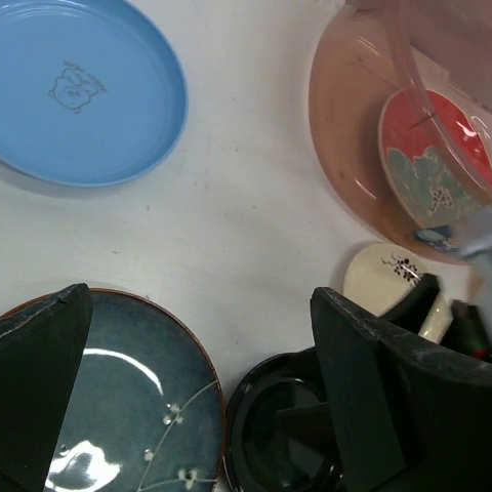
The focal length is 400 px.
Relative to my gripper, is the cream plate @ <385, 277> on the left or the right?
Right.
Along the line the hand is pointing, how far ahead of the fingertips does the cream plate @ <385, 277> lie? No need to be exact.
Approximately 8 inches.
